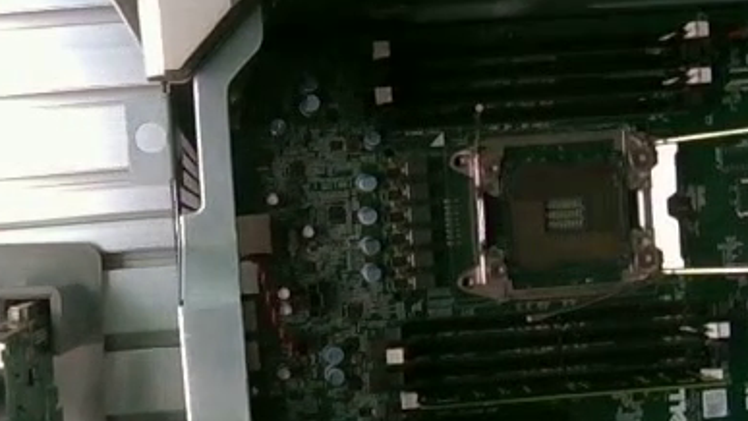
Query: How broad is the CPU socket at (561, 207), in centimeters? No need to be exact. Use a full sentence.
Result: For the CPU socket at (561, 207), the width is 8cm.
